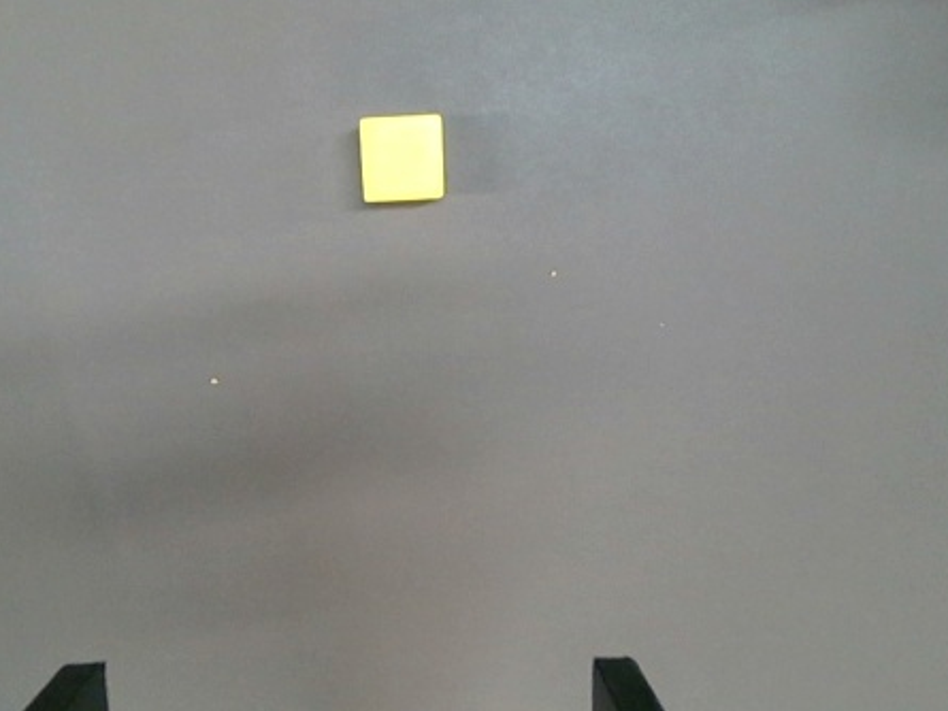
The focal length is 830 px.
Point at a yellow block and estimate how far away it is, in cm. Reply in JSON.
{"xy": [403, 158], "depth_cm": 49.4}
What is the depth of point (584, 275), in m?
0.554
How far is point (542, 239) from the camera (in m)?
0.549
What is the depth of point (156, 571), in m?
0.621
